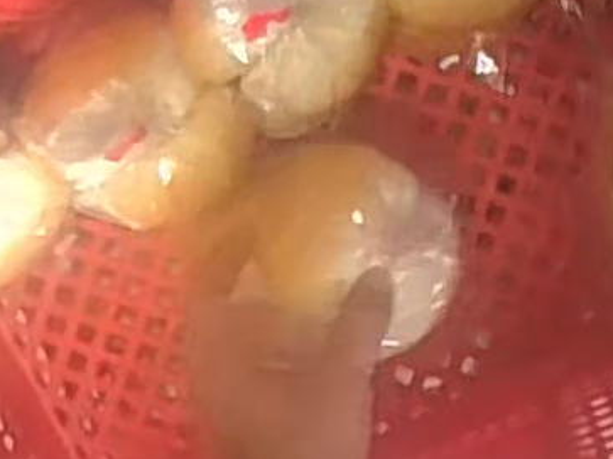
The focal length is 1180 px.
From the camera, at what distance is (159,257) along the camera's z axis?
74.7cm

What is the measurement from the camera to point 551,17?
2.229 ft

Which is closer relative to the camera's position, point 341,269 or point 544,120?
point 341,269

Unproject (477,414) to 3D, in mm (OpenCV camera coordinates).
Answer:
(104, 112, 717)

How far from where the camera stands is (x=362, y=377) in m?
0.566

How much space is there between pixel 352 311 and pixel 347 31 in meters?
0.135

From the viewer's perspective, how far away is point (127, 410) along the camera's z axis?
0.783m

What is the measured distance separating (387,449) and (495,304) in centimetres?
10.9

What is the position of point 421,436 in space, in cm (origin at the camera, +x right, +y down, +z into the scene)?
(7.0, 12.6, 72.5)

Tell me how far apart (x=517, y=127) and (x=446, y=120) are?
43mm

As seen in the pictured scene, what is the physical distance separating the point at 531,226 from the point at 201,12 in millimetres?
252

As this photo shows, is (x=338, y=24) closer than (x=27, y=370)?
Yes

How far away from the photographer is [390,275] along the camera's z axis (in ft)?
1.959

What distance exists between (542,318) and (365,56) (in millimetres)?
251

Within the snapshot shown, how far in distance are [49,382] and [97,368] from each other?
0.031 meters

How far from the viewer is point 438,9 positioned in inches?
21.85

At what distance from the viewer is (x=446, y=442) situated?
0.705 m

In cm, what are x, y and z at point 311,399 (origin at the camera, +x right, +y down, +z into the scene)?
(0.3, 8.0, 56.6)

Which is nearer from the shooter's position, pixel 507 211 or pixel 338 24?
pixel 338 24

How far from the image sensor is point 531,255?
0.713 meters

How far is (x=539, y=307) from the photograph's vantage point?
0.744 meters
